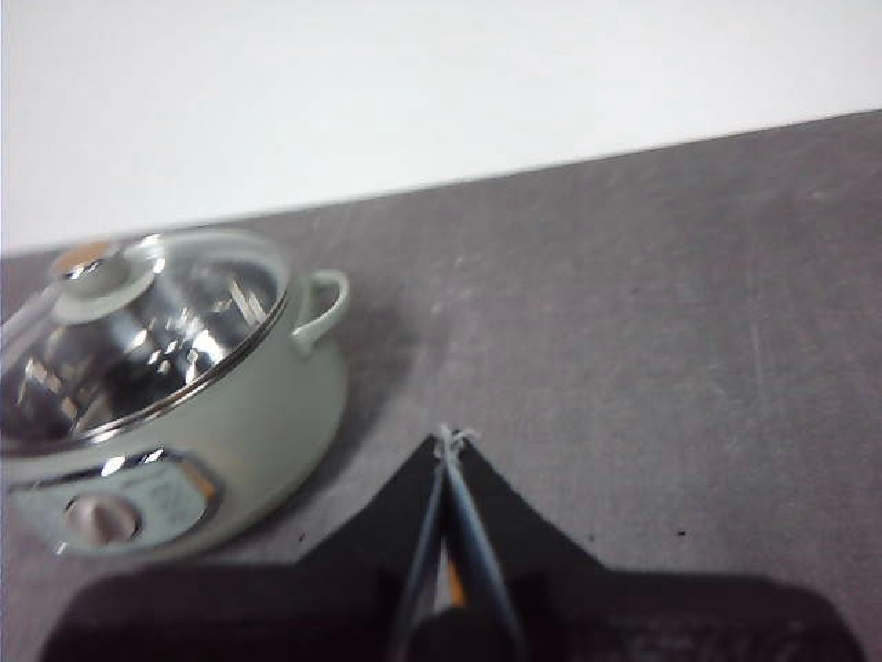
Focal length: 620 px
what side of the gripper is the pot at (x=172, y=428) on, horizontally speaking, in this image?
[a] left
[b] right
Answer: [a]
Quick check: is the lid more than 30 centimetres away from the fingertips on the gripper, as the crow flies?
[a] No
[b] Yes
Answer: [b]
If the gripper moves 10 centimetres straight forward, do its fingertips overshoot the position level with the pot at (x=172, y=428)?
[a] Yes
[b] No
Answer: [b]
